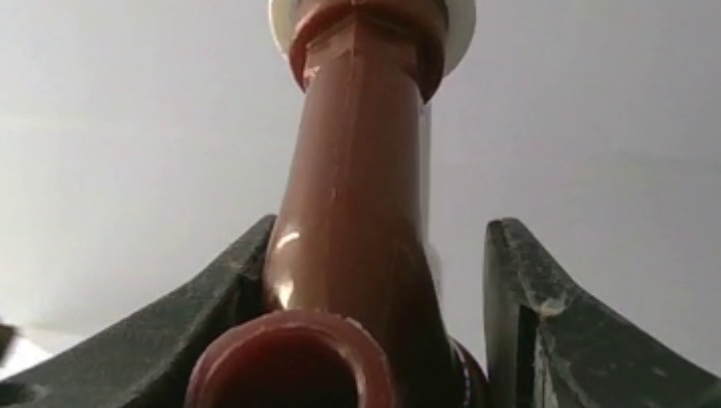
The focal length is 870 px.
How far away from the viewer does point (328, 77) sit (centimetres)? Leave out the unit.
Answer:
12.9
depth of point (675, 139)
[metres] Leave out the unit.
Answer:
0.757
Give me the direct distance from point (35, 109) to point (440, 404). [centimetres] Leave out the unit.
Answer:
82.9
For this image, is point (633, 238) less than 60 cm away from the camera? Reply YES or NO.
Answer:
NO
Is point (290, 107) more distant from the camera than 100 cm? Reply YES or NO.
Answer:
NO
